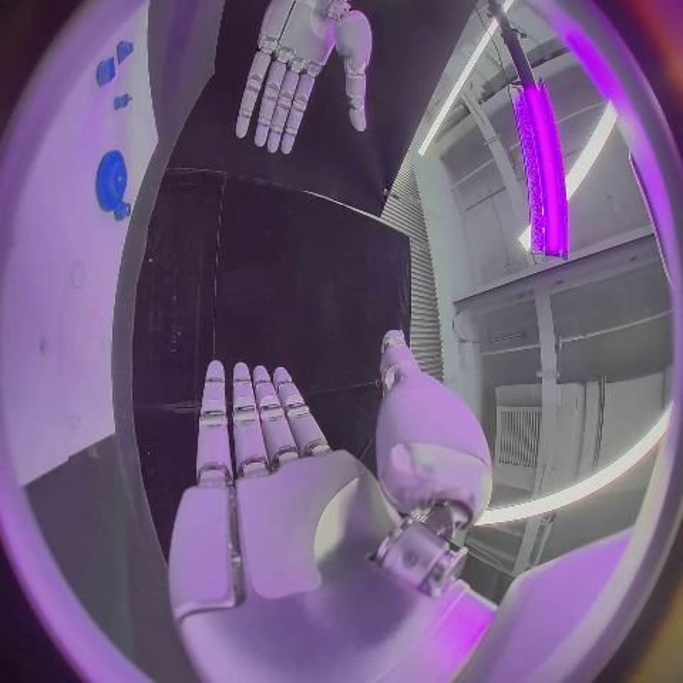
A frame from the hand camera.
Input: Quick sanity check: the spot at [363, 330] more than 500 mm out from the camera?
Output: Yes
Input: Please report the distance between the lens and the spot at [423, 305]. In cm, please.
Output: 139 cm
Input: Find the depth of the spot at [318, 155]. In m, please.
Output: 0.79 m
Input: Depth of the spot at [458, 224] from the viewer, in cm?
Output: 198 cm
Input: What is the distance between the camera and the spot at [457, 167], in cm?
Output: 200 cm
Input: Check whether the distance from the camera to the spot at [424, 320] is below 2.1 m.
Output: Yes
